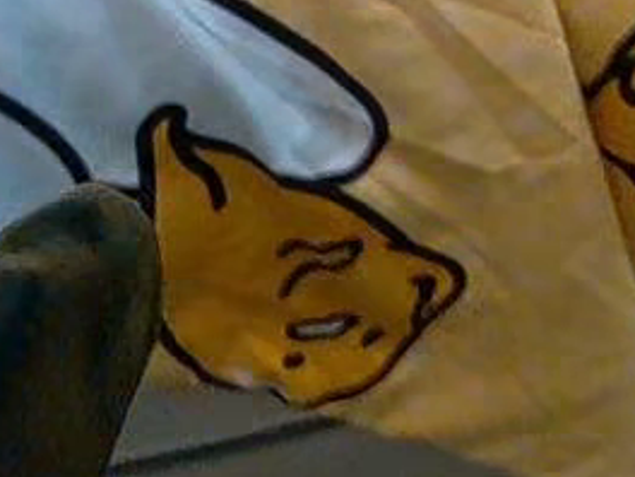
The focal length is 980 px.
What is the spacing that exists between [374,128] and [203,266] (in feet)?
0.285

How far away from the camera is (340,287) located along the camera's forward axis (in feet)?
1.352

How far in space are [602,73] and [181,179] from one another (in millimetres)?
166

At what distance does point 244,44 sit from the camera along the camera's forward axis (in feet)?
1.118

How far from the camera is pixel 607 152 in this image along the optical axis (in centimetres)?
38.6

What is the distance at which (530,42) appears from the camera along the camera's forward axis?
350 millimetres

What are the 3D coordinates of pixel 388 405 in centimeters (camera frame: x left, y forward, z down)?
(-3.3, 45.2, 7.6)

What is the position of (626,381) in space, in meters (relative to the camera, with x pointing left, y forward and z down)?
(-0.146, 0.453, 0.068)

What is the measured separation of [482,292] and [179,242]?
12.9 centimetres

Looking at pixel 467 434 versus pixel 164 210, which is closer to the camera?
pixel 164 210

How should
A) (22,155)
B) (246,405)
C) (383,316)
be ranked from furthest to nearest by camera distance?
(246,405)
(383,316)
(22,155)

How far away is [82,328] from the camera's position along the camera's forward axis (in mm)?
86

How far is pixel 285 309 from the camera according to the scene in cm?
41.8

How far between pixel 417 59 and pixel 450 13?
2.1cm

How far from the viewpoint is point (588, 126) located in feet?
1.231

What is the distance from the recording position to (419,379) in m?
0.443

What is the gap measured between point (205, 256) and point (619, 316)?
185 mm

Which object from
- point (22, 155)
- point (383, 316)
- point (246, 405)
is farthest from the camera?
point (246, 405)

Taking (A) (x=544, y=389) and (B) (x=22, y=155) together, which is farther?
(A) (x=544, y=389)

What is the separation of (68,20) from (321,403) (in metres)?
0.211

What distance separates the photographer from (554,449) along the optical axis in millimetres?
474

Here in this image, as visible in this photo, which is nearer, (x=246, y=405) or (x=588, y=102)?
(x=588, y=102)

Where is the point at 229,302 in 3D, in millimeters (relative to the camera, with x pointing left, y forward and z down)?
(35, 406, 26)
